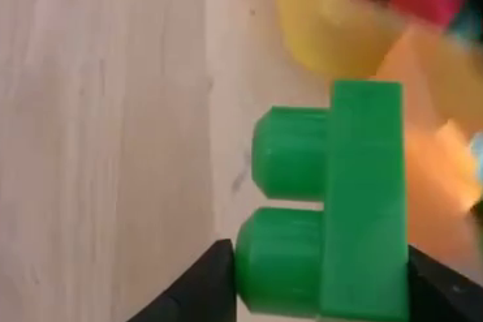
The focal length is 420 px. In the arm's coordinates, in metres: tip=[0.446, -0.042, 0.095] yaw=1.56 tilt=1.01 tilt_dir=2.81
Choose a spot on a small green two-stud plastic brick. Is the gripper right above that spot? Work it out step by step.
Small green two-stud plastic brick: pixel (322, 258)
Spot straight below the gripper: (315, 259)
Offset right in the image ≈ -0.006 m
Offset up in the image ≈ -0.006 m
Image right, in the arm's axes = (cos(yaw), sin(yaw)) = (cos(1.56), sin(1.56)) = (0.011, 1.000)
Image up, in the arm's axes = (-sin(yaw), cos(yaw)) = (-1.000, 0.011)
Move = offset right × image right + offset up × image up = -0.006 × (0.011, 1.000) + (-0.006) × (-1.000, 0.011) = (0.006, -0.006) m
Goal = tip + move = (0.446, -0.042) + (0.006, -0.006) = (0.452, -0.048) m
Distance to move = √(0.006² + (-0.006)²) = 0.008 m
Lined up (within 0.02 m)? 0.008 < 0.02, so yes
